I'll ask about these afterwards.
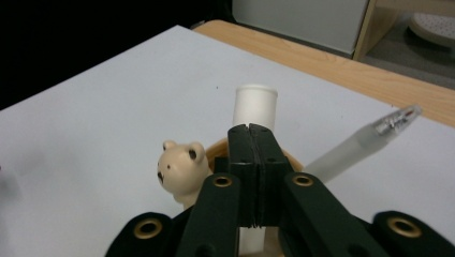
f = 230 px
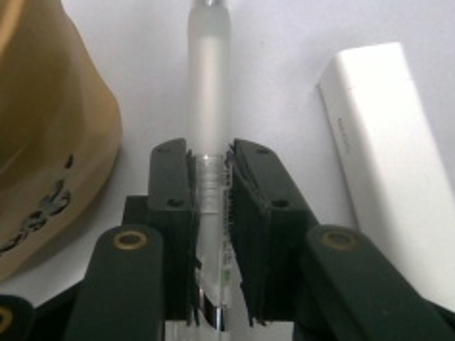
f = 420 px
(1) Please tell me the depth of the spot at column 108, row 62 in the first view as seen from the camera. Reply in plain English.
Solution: Approximately 0.403 m.
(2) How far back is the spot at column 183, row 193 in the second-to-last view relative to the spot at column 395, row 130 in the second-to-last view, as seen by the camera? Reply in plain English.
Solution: 0.023 m farther.
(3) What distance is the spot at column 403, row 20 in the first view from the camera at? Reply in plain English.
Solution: Roughly 1.566 m.
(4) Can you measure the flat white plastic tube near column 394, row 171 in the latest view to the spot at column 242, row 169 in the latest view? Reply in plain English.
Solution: ~0.043 m
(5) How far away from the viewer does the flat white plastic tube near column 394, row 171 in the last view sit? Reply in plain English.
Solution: 0.112 m or so.
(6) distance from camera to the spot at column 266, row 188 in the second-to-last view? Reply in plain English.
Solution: Close to 0.082 m.
